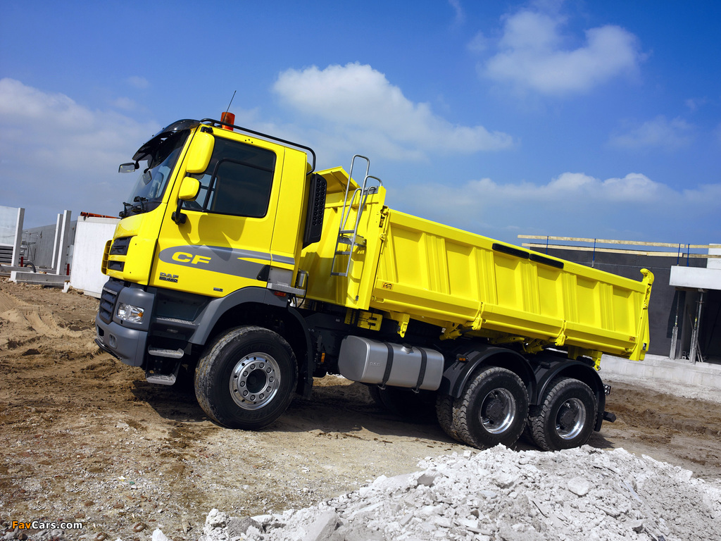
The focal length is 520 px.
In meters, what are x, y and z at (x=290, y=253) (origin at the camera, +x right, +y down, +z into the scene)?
(-0.77, -0.18, 5.75)

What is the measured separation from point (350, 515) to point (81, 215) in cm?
2082

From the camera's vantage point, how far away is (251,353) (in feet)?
17.7

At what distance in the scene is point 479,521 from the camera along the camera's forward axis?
11.7 ft

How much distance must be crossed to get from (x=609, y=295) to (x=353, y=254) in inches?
177

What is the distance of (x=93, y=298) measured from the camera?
1673 cm

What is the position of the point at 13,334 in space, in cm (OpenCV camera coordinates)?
(-632, 117, 949)

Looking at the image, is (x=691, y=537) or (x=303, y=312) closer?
(x=691, y=537)

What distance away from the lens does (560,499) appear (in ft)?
13.6

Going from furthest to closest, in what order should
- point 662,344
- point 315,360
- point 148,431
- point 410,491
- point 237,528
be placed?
point 662,344
point 315,360
point 148,431
point 410,491
point 237,528

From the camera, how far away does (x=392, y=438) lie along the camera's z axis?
6.46 metres

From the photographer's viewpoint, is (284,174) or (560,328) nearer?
(284,174)

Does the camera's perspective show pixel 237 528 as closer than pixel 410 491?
Yes

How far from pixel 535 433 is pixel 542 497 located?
3.26 meters

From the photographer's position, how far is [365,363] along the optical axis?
5789 mm

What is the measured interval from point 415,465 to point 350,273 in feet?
7.10

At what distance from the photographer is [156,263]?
5.08 metres

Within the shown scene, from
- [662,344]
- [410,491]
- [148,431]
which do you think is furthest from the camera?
[662,344]

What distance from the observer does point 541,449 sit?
7.24 metres

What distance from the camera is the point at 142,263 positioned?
5.00 m

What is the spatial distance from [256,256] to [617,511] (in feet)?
13.1

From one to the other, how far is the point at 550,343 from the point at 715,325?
14.3 meters

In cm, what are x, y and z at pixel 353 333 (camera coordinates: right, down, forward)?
(-9, 77, 638)
